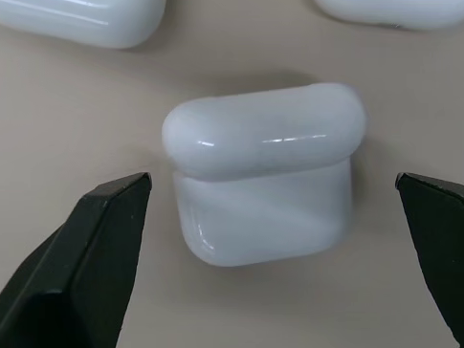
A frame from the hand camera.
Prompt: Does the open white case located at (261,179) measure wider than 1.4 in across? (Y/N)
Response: Y.

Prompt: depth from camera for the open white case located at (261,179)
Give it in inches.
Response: Approx. 3.9 in.

